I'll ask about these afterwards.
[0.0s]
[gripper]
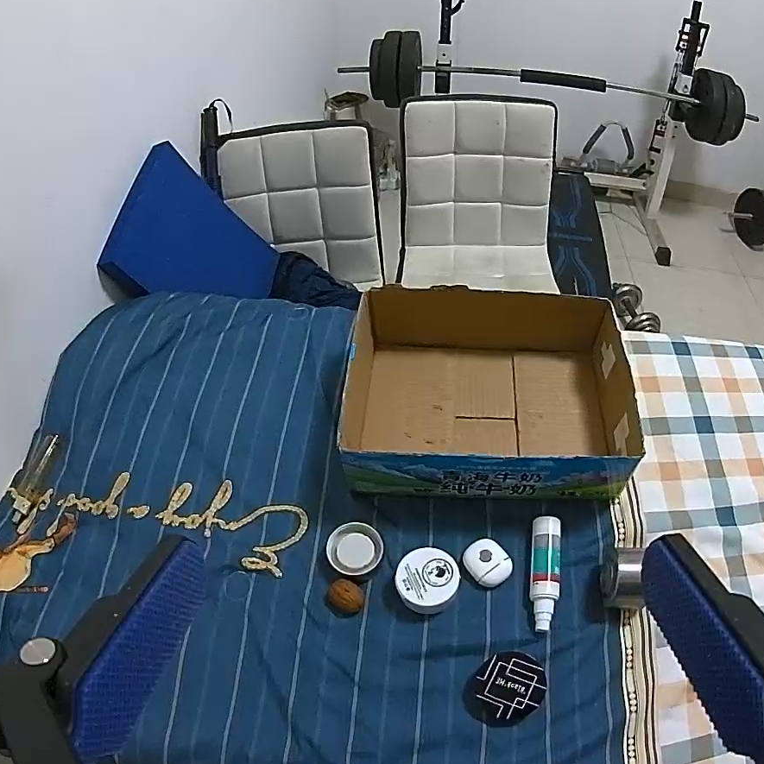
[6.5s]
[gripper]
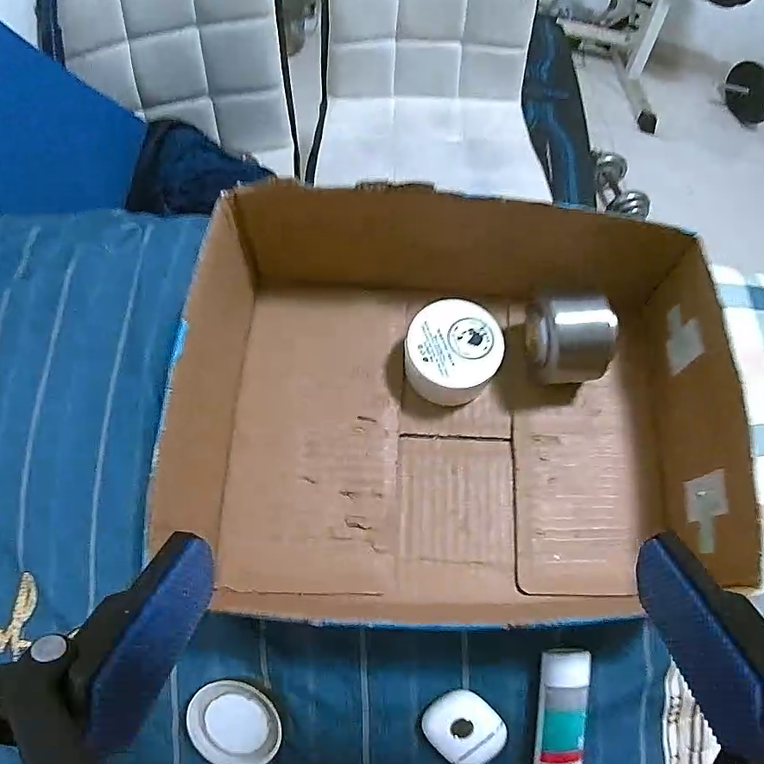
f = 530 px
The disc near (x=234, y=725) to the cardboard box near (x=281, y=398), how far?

about 23.1 cm

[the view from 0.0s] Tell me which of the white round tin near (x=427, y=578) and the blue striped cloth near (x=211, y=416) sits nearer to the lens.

the white round tin

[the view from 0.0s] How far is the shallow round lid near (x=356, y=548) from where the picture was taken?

about 57.0 cm

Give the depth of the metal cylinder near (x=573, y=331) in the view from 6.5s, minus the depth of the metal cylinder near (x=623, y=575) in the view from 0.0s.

-15.8 cm

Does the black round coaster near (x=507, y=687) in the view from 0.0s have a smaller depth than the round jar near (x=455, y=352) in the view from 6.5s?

nope

